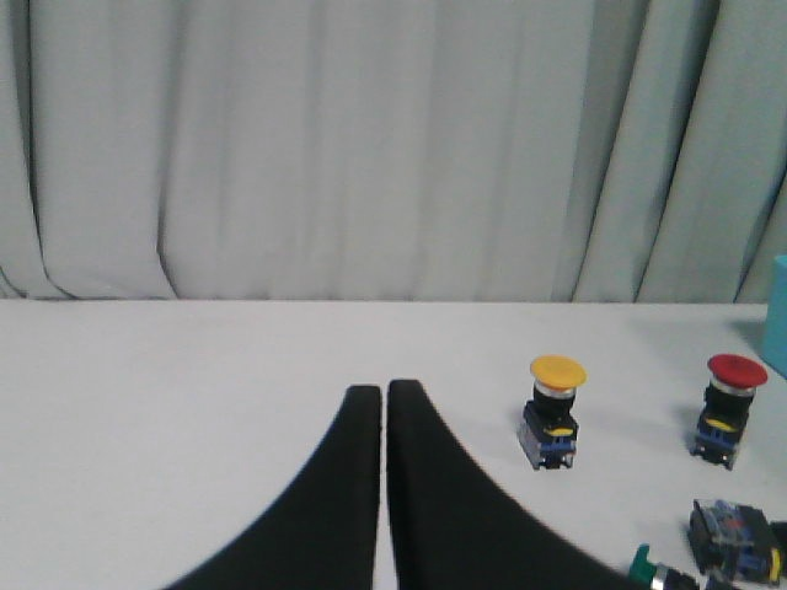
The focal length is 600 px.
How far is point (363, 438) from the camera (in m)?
0.09
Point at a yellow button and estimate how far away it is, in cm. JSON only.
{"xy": [558, 371], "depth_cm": 43.3}
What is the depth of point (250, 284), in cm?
66.9
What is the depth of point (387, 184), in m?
0.64
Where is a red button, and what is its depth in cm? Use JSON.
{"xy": [739, 371], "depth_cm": 44.5}
